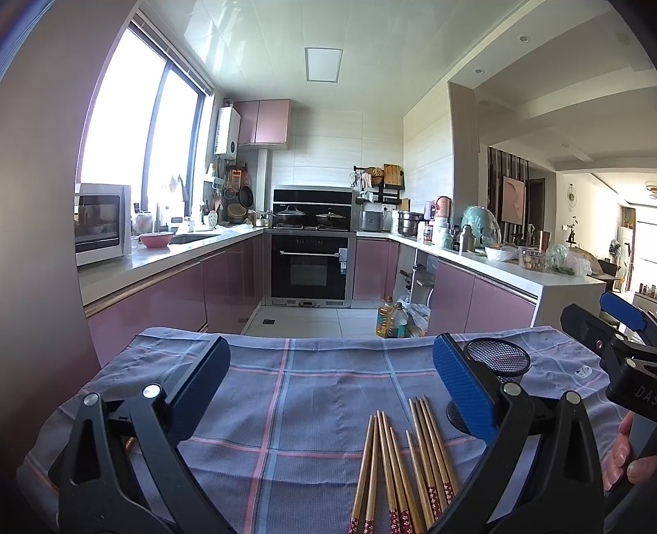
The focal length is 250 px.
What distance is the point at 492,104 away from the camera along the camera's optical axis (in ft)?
6.438

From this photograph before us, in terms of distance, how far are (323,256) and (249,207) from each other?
3.658 ft

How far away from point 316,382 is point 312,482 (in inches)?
6.65

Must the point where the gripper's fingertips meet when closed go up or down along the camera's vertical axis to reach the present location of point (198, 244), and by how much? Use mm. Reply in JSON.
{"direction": "up", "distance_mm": 141}

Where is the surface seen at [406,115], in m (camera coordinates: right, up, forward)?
(0.954, 1.897, 2.685)

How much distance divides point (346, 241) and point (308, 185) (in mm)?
937

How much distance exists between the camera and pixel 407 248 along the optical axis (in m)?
2.099

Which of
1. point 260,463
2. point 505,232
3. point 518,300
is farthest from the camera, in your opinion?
point 505,232

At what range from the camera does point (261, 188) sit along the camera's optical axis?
111.47 inches

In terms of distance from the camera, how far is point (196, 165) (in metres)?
2.055

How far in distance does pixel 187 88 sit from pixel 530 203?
499.9cm

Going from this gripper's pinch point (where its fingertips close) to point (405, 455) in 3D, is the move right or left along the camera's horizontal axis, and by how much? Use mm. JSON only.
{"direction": "right", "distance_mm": 79}

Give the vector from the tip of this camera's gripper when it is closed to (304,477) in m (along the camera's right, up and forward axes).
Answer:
(-0.025, -0.166, 0.045)

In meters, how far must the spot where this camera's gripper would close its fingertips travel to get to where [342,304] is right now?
2.536

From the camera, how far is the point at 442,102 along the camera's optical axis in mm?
1753

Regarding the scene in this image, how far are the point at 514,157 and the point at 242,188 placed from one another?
4.120 m

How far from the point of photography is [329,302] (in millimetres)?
2623

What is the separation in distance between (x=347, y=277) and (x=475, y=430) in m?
2.524

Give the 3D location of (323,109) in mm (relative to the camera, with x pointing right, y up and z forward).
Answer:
(-91, 1946, 2735)

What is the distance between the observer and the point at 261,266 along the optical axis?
8.179 feet

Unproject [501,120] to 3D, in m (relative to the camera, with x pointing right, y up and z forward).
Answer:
(2.095, 1.774, 2.177)

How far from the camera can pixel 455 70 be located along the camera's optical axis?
1412mm

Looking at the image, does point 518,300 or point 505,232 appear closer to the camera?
point 518,300

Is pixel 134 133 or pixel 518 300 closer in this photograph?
pixel 518 300

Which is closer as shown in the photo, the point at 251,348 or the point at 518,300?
the point at 251,348

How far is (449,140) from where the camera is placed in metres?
1.746

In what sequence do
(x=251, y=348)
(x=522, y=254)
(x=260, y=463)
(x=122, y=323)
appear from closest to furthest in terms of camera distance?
(x=260, y=463) → (x=251, y=348) → (x=122, y=323) → (x=522, y=254)
